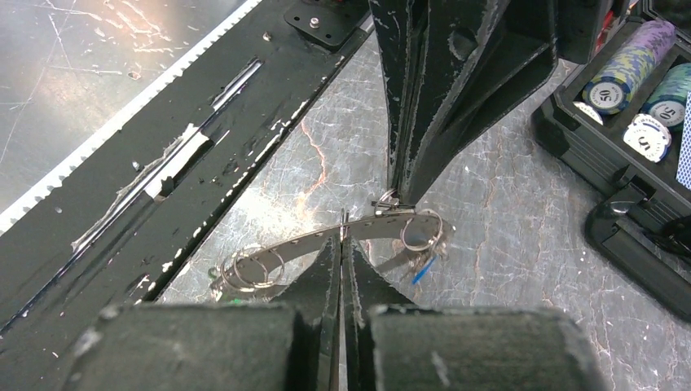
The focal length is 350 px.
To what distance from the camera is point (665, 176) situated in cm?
29.8

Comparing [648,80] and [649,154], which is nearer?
[649,154]

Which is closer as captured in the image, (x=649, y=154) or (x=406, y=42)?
(x=406, y=42)

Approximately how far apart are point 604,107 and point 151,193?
421mm

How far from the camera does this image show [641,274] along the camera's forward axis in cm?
30.6

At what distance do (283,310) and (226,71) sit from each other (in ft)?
1.150

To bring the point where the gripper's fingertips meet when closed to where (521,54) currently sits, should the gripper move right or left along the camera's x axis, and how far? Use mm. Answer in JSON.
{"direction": "right", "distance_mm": 62}

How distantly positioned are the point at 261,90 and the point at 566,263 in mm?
327

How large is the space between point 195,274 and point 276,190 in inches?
3.66

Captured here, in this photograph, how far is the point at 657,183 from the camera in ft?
0.955

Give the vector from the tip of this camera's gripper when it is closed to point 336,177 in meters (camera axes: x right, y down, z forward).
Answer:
(-0.005, -0.033, 0.167)

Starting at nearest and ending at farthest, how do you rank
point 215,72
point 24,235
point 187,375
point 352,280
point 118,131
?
point 187,375 < point 352,280 < point 24,235 < point 118,131 < point 215,72

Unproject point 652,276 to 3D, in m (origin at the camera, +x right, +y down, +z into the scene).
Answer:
(0.268, 0.069, 0.303)

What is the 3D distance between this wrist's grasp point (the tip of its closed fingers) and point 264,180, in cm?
17.3

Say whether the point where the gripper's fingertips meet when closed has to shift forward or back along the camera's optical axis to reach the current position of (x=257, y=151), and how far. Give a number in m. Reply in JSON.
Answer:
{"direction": "forward", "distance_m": 0.166}

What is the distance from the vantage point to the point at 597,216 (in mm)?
314

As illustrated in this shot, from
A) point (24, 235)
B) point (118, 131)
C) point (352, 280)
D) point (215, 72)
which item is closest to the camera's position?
point (352, 280)

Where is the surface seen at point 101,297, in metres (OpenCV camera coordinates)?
(-0.174, 0.073, 0.251)

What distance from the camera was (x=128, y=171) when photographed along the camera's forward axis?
28.8 centimetres

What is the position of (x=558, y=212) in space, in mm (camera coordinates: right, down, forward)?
(206, 15, 336)

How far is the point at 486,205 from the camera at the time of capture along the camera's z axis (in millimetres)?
327

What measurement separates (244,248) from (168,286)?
0.198 ft

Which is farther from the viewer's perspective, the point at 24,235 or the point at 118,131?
the point at 118,131

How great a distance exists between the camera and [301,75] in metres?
0.355

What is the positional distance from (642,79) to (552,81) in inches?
3.56

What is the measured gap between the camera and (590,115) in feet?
1.118

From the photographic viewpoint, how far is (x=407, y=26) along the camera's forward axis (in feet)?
0.342
